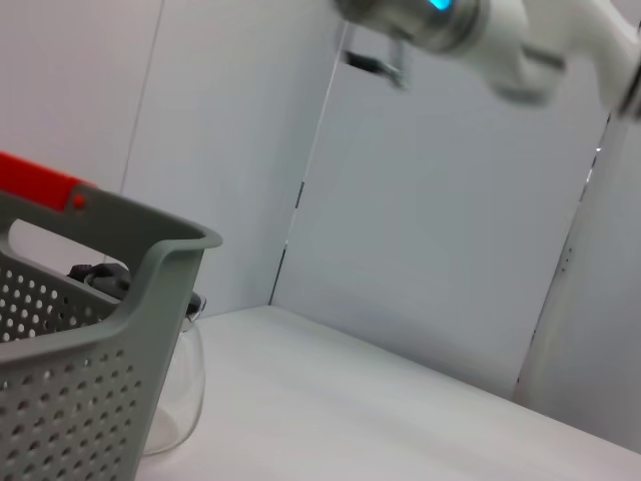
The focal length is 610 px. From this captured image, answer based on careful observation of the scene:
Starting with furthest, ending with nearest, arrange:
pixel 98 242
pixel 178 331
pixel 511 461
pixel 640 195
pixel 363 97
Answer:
pixel 363 97 > pixel 640 195 > pixel 511 461 > pixel 98 242 > pixel 178 331

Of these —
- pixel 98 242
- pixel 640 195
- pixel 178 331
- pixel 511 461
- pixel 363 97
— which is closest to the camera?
pixel 178 331

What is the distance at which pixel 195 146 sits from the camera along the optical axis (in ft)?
2.29

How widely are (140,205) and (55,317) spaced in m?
0.10

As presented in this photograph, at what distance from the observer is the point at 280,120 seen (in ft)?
2.78

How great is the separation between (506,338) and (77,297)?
65.2 centimetres

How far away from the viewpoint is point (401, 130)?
91.3 centimetres

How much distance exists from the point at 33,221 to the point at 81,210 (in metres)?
0.04

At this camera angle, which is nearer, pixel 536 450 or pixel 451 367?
pixel 536 450

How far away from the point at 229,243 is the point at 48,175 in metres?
0.43

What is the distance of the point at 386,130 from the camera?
0.92m

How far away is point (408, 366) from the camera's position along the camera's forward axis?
879 millimetres

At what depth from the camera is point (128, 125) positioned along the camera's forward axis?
595 millimetres

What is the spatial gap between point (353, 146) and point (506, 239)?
26.6cm

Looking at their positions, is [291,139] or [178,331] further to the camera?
[291,139]

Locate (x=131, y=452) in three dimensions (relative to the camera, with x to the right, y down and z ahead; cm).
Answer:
(-9.4, 10.7, 31.7)

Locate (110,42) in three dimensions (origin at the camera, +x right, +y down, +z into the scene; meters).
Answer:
(-0.180, -0.179, 0.545)

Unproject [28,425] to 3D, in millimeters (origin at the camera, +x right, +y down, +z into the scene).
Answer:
(-110, 70, 237)

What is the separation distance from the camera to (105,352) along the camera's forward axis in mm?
267

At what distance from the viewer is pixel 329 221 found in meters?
0.96

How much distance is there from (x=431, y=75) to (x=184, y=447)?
63.6 cm

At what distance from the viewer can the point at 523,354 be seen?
870 millimetres

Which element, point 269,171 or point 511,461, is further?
point 269,171
